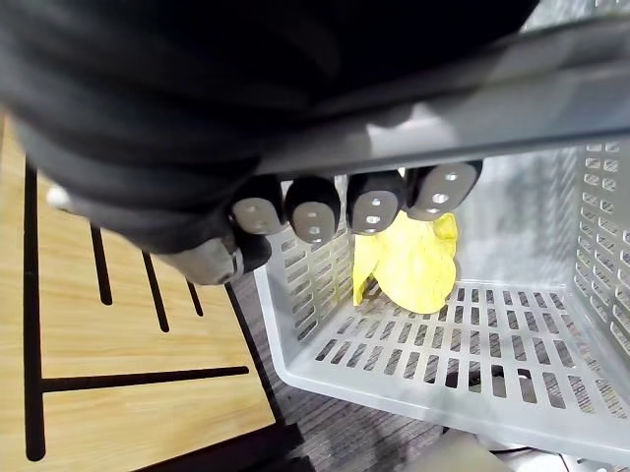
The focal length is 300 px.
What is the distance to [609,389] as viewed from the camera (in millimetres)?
184

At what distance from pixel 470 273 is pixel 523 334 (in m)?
0.104

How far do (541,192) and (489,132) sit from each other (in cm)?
29.0

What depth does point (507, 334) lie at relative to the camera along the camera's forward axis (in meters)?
0.248

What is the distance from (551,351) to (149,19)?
29.8 centimetres

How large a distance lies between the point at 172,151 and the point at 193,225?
0.95 inches

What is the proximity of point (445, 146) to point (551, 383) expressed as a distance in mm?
223

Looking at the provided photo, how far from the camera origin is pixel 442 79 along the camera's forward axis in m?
0.057

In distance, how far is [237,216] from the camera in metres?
0.095

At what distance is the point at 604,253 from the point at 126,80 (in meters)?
0.315

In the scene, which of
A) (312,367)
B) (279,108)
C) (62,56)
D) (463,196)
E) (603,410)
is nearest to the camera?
(62,56)

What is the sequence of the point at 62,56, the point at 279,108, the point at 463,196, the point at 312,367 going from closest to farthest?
the point at 62,56
the point at 279,108
the point at 463,196
the point at 312,367

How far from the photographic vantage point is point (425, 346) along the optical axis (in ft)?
0.832

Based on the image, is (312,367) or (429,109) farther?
(312,367)

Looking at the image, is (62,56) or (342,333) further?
(342,333)

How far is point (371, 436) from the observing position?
65.5 cm

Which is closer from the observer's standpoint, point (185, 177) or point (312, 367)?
point (185, 177)

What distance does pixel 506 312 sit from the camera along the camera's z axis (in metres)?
0.271

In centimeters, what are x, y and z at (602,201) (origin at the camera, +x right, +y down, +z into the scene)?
(22.7, -3.6, 22.6)

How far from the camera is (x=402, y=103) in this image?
6.2 cm

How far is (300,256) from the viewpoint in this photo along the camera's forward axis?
256mm

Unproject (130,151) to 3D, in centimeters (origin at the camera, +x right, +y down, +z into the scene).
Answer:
(-3.0, -1.6, 5.1)

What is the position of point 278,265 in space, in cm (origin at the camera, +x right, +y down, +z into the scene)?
(-2.3, 1.5, 23.6)
